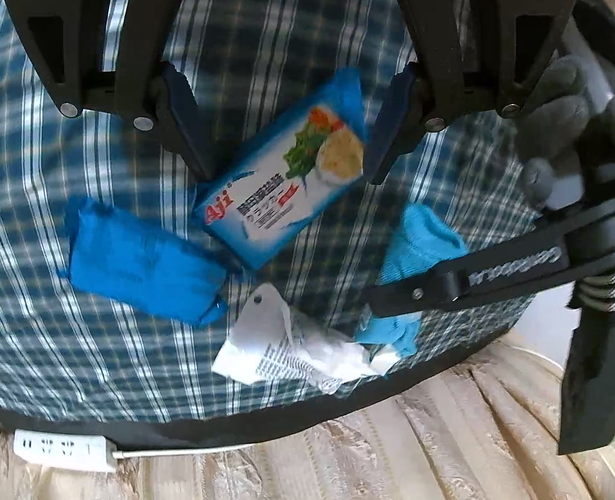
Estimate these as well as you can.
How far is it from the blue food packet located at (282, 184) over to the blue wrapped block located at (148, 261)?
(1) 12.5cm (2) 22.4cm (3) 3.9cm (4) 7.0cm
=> (4) 7.0cm
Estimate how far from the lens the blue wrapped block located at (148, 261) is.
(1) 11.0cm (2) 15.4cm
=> (1) 11.0cm
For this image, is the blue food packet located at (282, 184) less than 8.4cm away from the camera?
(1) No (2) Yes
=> (1) No
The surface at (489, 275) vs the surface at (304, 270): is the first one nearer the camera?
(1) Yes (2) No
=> (1) Yes
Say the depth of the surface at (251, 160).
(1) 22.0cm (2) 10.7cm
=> (2) 10.7cm
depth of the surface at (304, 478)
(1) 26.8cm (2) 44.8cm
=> (1) 26.8cm
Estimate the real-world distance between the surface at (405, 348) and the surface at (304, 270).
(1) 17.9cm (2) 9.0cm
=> (2) 9.0cm
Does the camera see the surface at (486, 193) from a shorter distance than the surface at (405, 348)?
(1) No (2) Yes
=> (1) No
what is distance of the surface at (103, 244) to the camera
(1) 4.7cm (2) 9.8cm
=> (2) 9.8cm
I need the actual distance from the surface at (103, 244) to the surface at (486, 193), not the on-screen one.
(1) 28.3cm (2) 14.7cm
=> (1) 28.3cm
